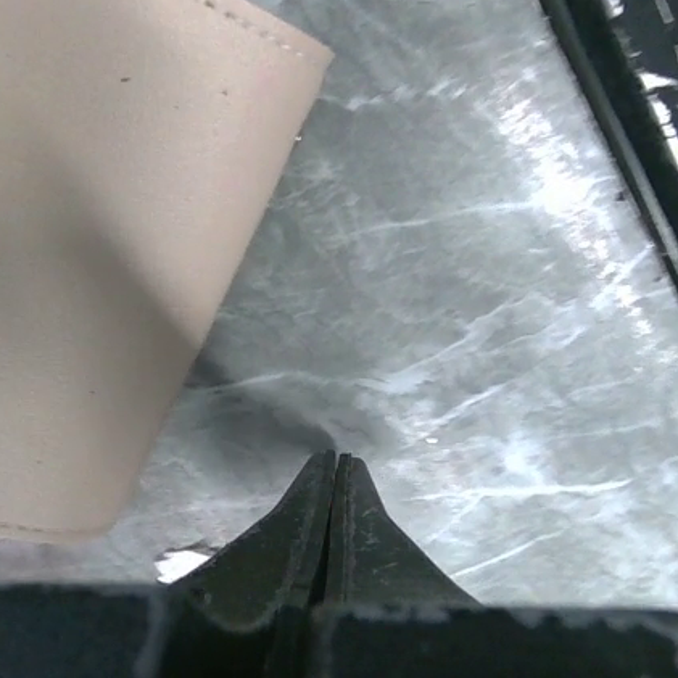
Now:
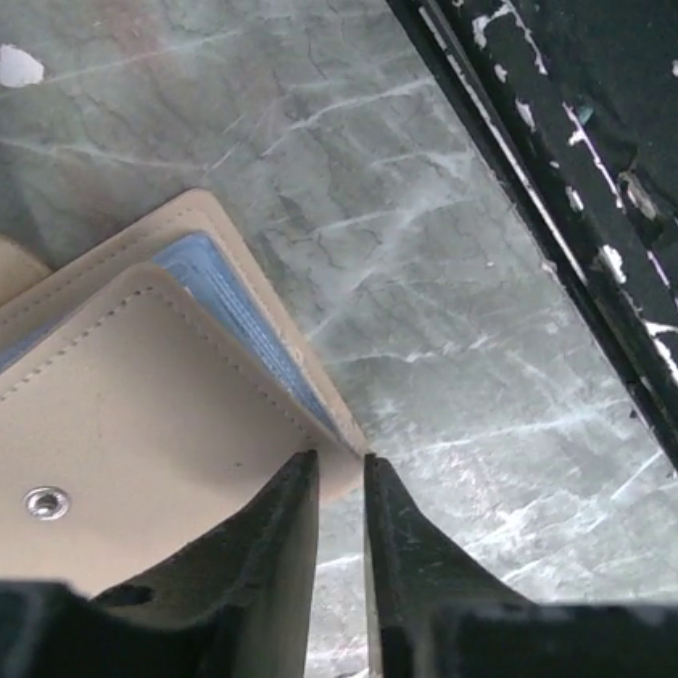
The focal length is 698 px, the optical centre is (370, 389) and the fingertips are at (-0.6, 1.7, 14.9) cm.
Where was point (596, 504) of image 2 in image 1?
[573, 313]
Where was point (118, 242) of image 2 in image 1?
out of view
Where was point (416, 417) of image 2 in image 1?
[358, 187]
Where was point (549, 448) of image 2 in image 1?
[520, 236]
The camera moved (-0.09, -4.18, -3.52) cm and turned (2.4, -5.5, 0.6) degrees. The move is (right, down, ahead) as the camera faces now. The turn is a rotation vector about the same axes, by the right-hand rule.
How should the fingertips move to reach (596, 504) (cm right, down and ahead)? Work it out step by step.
Same point in image 1: (573, 313)
Lens distortion: small
Corrected for the turn = (573, 313) rotated by (-2.4, 5.5, -0.6) degrees = (646, 338)
Shift in y = 338 - 504 = -166 px
Pixels from centre = 338 - 389 = -51 px
Depth = (focal length × move down - pixels from centre × move ahead) / shift = (698 × (-4.18) - (-51) × (-3.52)) / (-166) = (-2917.64 - 179.52) / (-166) = -3097.16 / (-166) = 18.7 cm
Right of the camera = (x - centre x) × depth / focal length = (596 - 370) × 18.7 / 698 = 6.1 cm
Down from the camera = (y - centre y) × depth / focal length = (504 - 389) × 18.7 / 698 = 3.1 cm
From the fingertips = (right, down, depth) - fingertips = (6.1, 3.1, 18.7) - (-0.6, 1.7, 14.9) = (6.7, 1.4, 3.8) cm
Would the fingertips close on that exact spot? no
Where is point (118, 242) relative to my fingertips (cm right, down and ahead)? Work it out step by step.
Same point in image 1: out of view, so can't triangulate
Estimated depth ≈ 15.8 cm
Right of the camera = (x - centre x) × depth / focal length = (118 - 370) × 15.8 / 698 = -5.7 cm
Down from the camera = (y - centre y) × depth / focal length = (242 - 389) × 15.8 / 698 = -3.3 cm
From the fingertips = (right, down, depth) - fingertips = (-5.7, -3.3, 15.8) - (-0.6, 1.7, 14.9) = (-5.1, -5.0, 0.9) cm
Would the fingertips close on that exact spot? no
